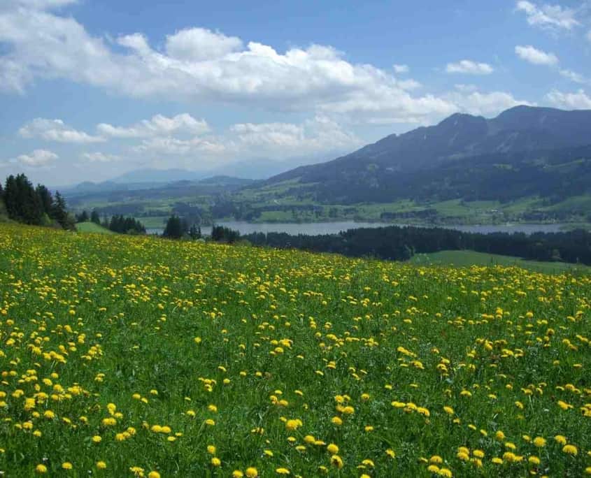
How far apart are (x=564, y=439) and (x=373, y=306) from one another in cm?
592

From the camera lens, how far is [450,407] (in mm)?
6082

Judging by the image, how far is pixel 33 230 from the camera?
1117 inches

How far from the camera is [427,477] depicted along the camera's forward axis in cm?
480

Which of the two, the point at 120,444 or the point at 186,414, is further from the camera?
the point at 186,414

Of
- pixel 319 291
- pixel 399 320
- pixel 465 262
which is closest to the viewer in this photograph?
pixel 399 320

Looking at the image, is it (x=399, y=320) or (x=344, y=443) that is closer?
(x=344, y=443)

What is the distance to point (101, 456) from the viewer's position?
4840 millimetres

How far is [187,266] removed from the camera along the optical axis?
15.4 m

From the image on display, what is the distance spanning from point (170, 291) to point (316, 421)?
6601 mm

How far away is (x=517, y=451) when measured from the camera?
5359mm

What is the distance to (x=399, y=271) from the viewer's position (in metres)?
15.4

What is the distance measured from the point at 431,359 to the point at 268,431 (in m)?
3.30

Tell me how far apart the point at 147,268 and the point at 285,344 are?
7.75 m

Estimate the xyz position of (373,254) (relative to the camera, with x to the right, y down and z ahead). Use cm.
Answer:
(319, 61, 2098)

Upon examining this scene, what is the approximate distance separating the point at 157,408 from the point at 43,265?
10.1m

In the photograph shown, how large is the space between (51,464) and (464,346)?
6366 millimetres

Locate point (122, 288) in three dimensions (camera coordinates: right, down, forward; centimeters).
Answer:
(-401, 114, 1190)

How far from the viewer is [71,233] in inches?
1088

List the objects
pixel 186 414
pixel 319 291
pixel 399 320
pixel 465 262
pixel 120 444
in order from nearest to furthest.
pixel 120 444 → pixel 186 414 → pixel 399 320 → pixel 319 291 → pixel 465 262

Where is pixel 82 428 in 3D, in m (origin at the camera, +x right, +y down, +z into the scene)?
(-2.20, 1.95, 5.30)

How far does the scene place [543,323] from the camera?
31.1ft

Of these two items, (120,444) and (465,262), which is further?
(465,262)
